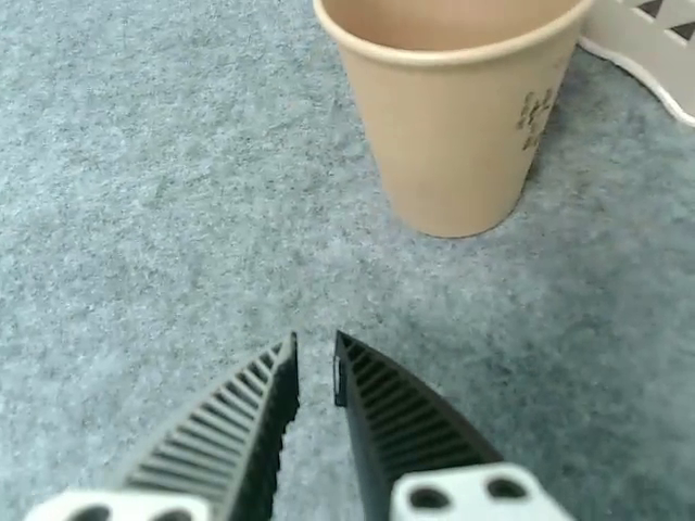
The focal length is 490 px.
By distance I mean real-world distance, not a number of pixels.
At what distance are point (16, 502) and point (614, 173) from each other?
242 mm

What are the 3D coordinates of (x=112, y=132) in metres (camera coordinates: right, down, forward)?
(-0.106, -0.058, 0.234)

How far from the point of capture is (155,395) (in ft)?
0.589

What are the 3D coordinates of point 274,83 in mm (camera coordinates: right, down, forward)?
(-29, -80, 228)

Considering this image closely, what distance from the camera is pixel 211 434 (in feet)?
0.295

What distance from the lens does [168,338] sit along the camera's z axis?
0.187m

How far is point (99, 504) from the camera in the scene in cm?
7.1

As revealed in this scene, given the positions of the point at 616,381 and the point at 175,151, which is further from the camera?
the point at 175,151

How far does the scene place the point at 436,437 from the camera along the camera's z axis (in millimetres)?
89

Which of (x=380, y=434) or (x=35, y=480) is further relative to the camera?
(x=35, y=480)

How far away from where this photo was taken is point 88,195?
22.0 centimetres

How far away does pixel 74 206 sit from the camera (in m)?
0.219

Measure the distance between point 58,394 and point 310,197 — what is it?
0.121 m

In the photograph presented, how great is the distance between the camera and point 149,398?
179 mm

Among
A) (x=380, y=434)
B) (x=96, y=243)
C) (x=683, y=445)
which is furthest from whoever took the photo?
(x=96, y=243)

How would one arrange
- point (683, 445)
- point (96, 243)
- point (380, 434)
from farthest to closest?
1. point (96, 243)
2. point (683, 445)
3. point (380, 434)

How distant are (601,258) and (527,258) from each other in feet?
0.078

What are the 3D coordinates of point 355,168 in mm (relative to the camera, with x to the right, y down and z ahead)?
(7, -36, 201)

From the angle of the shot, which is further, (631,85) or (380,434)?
(631,85)

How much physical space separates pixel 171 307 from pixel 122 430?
0.046 metres

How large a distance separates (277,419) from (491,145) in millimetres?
87

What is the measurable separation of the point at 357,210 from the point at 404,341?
0.055 meters

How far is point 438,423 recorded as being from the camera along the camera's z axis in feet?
0.302
